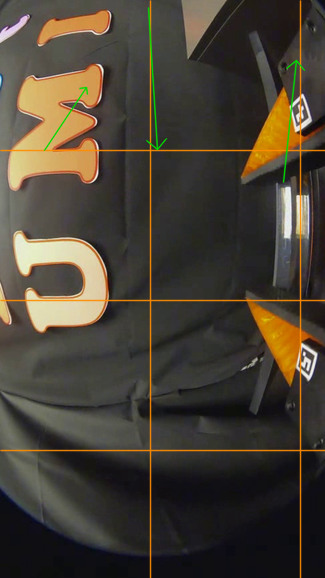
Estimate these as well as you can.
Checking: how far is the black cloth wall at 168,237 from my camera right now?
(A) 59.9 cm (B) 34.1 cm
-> A
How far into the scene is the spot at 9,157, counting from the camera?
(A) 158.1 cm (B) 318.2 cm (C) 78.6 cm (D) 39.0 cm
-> D
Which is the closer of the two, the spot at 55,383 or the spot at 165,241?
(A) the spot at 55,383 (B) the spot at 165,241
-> B
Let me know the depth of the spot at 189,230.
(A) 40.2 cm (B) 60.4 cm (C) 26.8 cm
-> B
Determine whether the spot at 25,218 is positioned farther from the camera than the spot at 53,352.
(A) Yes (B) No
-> B
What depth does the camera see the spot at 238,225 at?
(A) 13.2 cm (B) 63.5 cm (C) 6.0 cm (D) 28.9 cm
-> B
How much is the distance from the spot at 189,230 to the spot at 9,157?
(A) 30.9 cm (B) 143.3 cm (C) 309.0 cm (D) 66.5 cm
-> D
